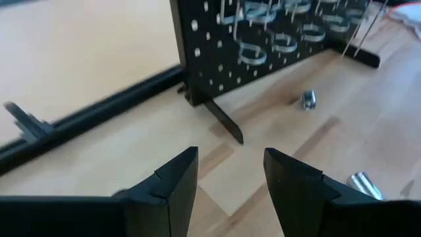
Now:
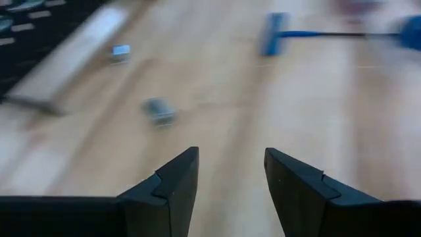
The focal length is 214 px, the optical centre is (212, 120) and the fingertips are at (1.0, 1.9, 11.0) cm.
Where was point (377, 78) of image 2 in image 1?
out of view
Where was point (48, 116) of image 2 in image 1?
[231, 134]
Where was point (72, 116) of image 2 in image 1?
[249, 146]
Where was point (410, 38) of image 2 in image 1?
out of view
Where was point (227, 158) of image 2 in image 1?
out of view
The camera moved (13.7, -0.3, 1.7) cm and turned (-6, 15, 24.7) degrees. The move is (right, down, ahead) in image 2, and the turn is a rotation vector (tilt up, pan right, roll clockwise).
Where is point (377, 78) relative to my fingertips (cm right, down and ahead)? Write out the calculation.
Match in image 1: out of view, so can't triangulate
Depth by eye: about 18.5 cm
Right of the camera: about 14.5 cm
Down from the camera: about -3.7 cm
Offset = (right, down, depth) - fingertips = (14.5, -3.7, 18.5) - (1.0, 1.9, 11.0) = (13.5, -5.6, 7.5) cm
Between the fingers? no
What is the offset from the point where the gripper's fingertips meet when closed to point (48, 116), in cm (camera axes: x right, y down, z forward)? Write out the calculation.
Match in image 1: (231, 134)
Lens distortion: small
Without the rotation = (231, 134) rotated by (6, -15, -24.7) degrees = (176, 115)
Disparity in x = 176 - 48 = 128 px
Pixels from centre = 176 - 212 = -36 px
Depth = (focal length * move right - pixels from centre * move ahead) / disparity = (214 * 13.7 - (-36) * 1.7) / 128 = (2931.8 - (-61.2)) / 128 = 2993 / 128 = 23.4 cm
Right of the camera: about -18.2 cm
Down from the camera: about -0.5 cm
Offset = (right, down, depth) - fingertips = (-18.2, -0.5, 23.4) - (1.0, 1.9, 11.0) = (-19.2, -2.4, 12.4) cm
Between the fingers? no
